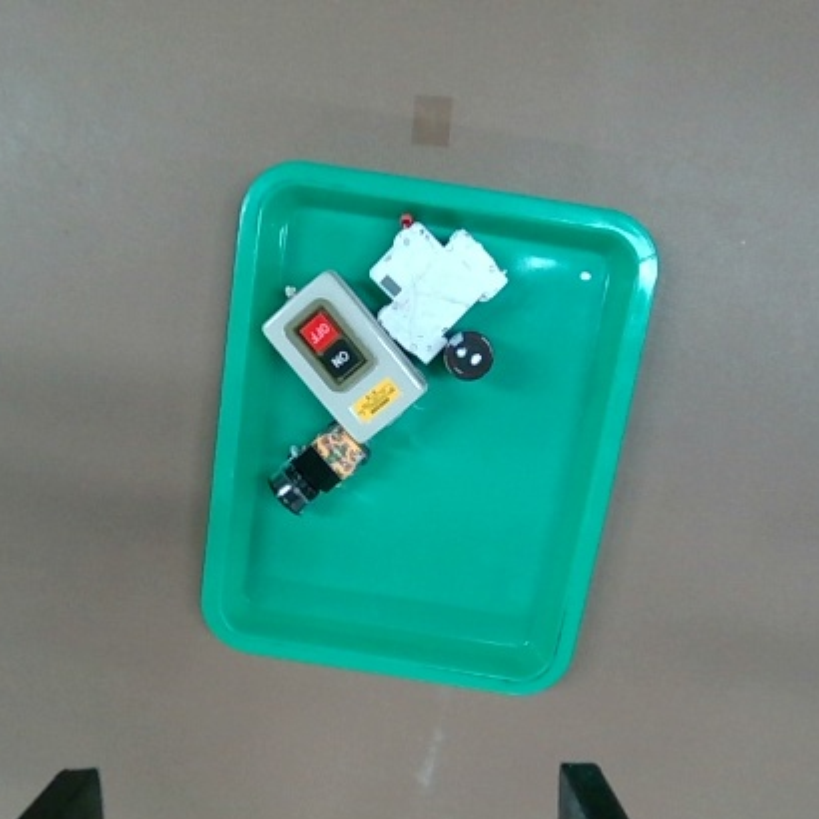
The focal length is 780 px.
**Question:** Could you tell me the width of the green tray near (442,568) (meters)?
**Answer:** 0.261m

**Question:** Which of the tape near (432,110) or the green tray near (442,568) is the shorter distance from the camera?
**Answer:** the tape

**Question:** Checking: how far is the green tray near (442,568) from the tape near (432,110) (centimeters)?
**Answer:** 30.4cm

